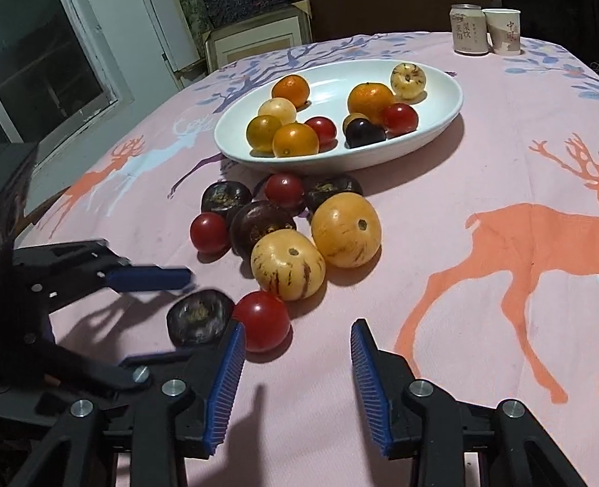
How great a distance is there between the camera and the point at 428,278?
165mm

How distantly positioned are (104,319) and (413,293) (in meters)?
0.223

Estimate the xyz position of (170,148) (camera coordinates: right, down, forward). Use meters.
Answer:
(-0.186, -0.137, 0.418)

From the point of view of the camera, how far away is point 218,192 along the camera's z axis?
253 mm

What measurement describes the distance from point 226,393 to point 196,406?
1.4cm

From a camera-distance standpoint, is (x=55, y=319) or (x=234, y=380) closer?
(x=234, y=380)

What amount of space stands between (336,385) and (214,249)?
131 mm

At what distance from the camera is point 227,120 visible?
0.336 m

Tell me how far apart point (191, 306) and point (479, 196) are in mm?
201

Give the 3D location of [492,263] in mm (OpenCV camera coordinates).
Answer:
(110, 11, 157)

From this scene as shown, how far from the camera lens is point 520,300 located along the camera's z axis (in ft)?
0.447

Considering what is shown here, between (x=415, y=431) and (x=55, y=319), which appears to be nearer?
(x=415, y=431)

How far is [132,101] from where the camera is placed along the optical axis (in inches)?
51.86

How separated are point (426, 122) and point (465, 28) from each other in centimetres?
31.9

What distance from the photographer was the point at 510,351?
0.121m

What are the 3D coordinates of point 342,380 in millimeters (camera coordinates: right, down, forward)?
(20, 64, 140)

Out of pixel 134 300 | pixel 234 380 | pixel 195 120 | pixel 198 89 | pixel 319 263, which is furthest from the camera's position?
pixel 198 89

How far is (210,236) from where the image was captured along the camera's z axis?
21.8 cm

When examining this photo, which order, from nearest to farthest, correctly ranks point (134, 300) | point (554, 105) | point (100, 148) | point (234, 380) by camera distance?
point (234, 380)
point (134, 300)
point (554, 105)
point (100, 148)

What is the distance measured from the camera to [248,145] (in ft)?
1.058

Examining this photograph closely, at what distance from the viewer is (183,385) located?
0.075 metres

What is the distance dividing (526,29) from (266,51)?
47.91 inches
